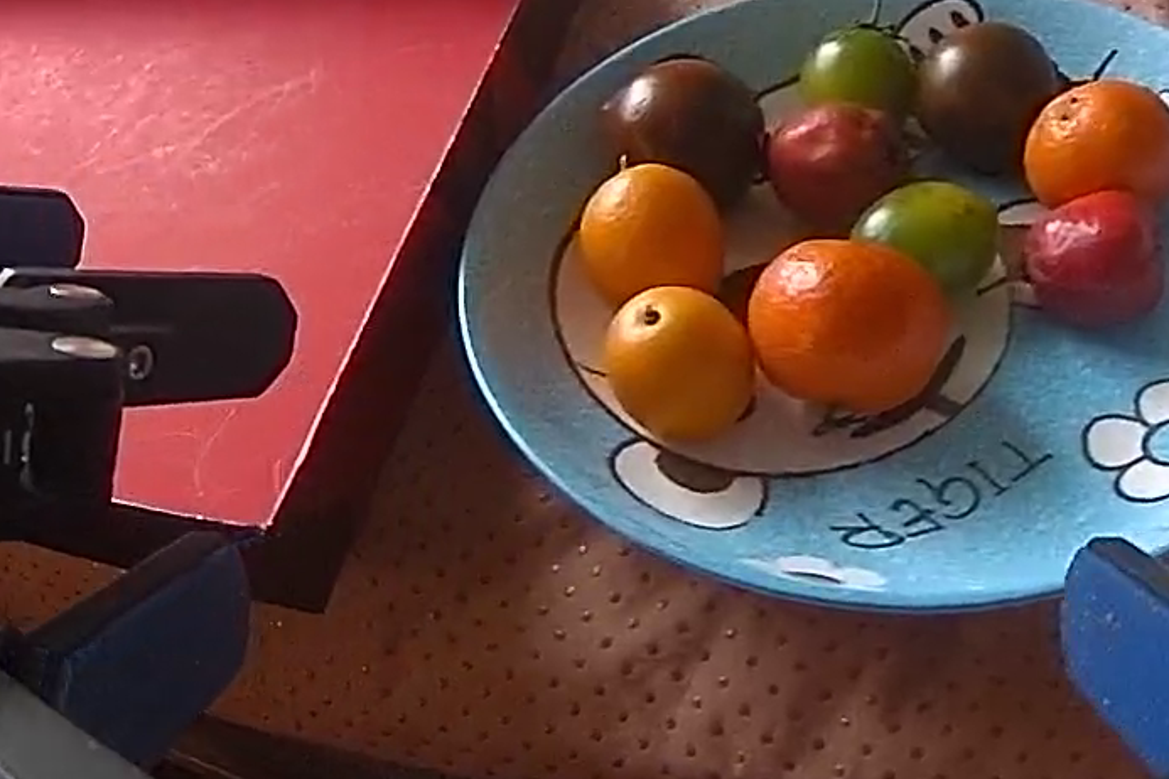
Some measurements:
**With col = 1 - int(2 * x / width), which index would the big orange at pixel (x=851, y=319) get, column 1 or column 0?**
Column 0

**Which way, left or right, is the wrong direction to pan the camera to centre the red tray at pixel (x=260, y=76)?**
Right

**Which direction, left or right, would you tug the red tray at pixel (x=260, y=76) to get it farther from the middle of the image?**
Left

